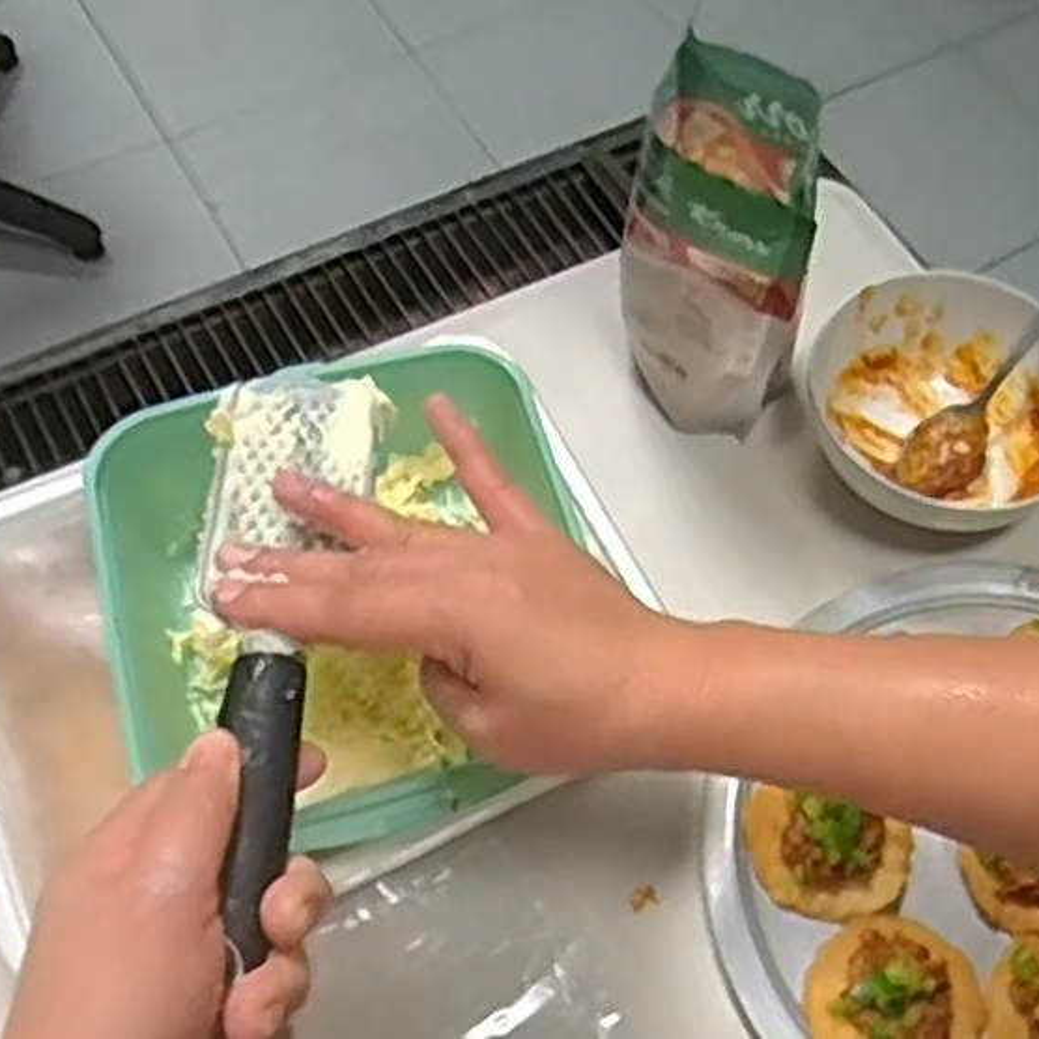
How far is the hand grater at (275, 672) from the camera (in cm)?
40.8
